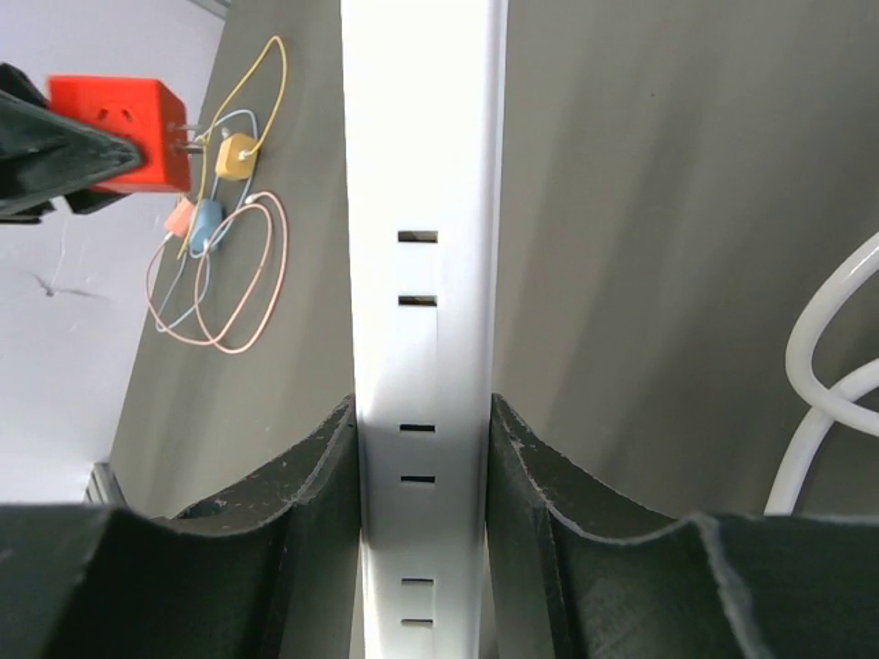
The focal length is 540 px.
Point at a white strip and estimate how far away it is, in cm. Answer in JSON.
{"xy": [422, 58], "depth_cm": 9.3}
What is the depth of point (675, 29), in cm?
23.2
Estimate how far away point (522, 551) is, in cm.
8.5
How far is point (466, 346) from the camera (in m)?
0.108
